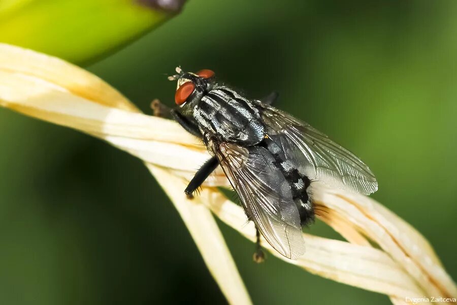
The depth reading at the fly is 0.046m.
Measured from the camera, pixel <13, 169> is 0.048m away.
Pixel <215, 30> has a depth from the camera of 0.053m.
